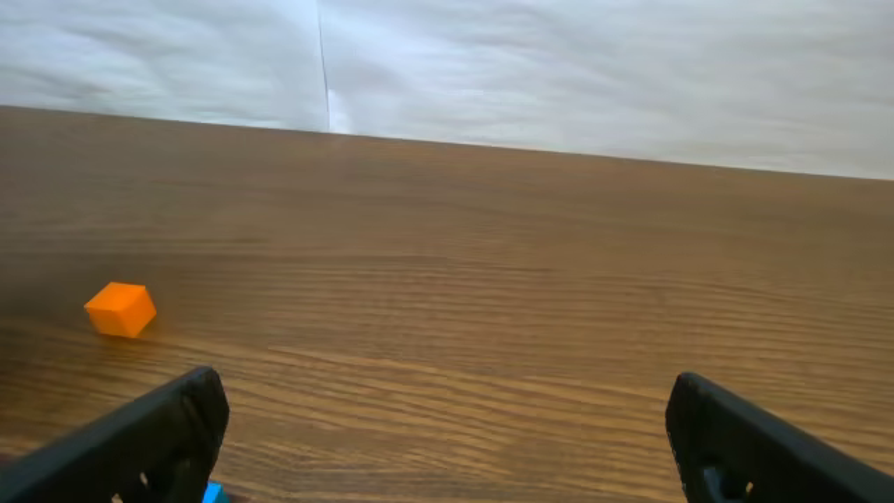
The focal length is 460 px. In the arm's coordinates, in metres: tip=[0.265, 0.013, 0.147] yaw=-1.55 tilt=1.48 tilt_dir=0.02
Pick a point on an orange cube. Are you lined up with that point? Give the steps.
Orange cube: at (119, 308)
Going straight down, the gripper lands: below the image
Gap right in the image ≈ -0.218 m
Gap up in the image ≈ 0.166 m
Image right, in the arm's axes = (cos(yaw), sin(yaw)) = (cos(-1.55), sin(-1.55)) = (0.021, -1.000)
Image up, in the arm's axes = (-sin(yaw), cos(yaw)) = (1.000, 0.021)
Move = gap right · image right + gap up · image up = -0.218 · (0.021, -1.000) + 0.166 · (1.000, 0.021) = (0.161, 0.221) m
Target = tip + move = (0.265, 0.013) + (0.161, 0.221) = (0.426, 0.234) m
Distance to move = √(0.161² + 0.221²) = 0.273 m
Lined up (within 0.02 m)? 0.273 ≥ 0.02, so no
